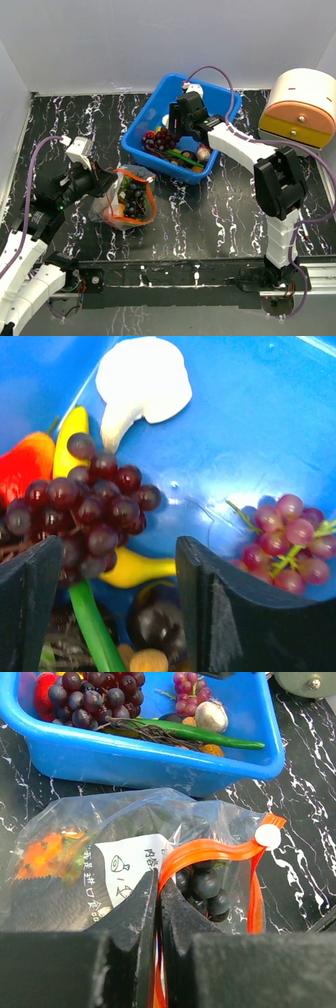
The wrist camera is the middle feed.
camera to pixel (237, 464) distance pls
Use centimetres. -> 25.9
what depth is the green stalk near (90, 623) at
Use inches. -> 7.6
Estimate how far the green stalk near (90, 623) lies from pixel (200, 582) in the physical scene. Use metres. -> 0.120
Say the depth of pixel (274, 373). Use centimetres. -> 25.9
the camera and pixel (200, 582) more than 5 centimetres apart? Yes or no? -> Yes
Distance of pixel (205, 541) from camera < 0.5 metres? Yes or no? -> Yes
